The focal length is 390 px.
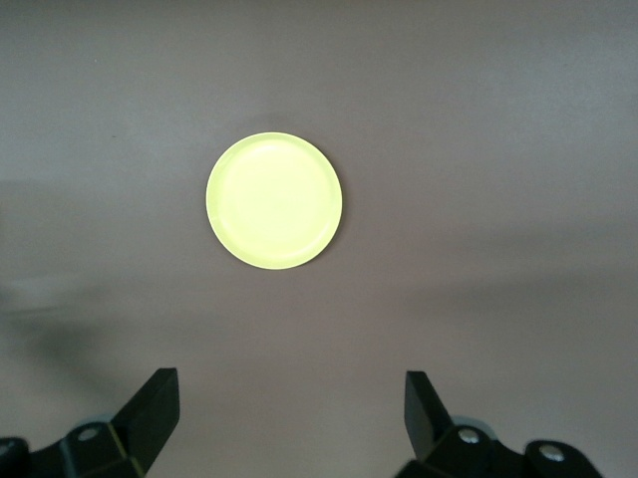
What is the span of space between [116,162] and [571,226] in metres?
0.642

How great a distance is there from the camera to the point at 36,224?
57.0cm

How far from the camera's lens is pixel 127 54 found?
52.0 centimetres

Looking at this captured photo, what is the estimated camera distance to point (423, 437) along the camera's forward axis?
122 mm

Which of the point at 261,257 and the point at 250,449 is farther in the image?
the point at 250,449

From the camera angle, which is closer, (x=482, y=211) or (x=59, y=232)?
(x=482, y=211)

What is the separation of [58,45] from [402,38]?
0.465 metres

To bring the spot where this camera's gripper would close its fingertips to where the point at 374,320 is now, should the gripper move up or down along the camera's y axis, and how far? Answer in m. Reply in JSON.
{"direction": "down", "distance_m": 0.057}

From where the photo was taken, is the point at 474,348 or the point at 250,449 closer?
the point at 474,348

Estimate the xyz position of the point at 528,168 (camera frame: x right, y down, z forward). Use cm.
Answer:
(27.7, -9.6, 51.3)

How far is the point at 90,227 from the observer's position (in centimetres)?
56.6

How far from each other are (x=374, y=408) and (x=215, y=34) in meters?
0.582

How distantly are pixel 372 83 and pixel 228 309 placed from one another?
378 mm

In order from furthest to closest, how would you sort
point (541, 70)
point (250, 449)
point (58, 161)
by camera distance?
point (250, 449)
point (58, 161)
point (541, 70)

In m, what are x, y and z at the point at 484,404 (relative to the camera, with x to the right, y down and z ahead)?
(0.246, 0.247, 0.576)

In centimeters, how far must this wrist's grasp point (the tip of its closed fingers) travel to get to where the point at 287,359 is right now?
43.9

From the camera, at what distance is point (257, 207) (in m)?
0.539

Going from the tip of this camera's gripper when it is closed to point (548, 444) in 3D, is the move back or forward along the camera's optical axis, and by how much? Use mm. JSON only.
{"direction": "back", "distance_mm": 65}

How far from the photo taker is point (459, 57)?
49.4cm

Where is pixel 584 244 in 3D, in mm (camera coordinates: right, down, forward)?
(362, 5, 525)

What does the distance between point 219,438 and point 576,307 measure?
57.5 centimetres

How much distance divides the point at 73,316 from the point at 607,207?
2.597 feet

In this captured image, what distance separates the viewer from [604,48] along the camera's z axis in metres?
0.482

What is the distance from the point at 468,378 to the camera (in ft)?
1.871

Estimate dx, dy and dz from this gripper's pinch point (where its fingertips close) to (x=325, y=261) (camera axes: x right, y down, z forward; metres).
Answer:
(0.016, -0.030, 0.390)

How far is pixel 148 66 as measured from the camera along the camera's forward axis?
521 millimetres

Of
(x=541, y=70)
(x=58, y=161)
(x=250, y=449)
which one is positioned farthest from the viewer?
(x=250, y=449)
